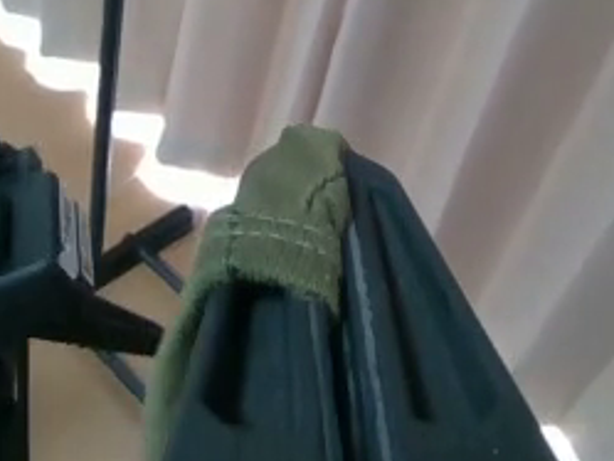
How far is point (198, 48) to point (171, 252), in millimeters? 325mm
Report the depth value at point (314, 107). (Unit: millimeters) 1001mm
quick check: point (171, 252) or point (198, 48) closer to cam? point (198, 48)
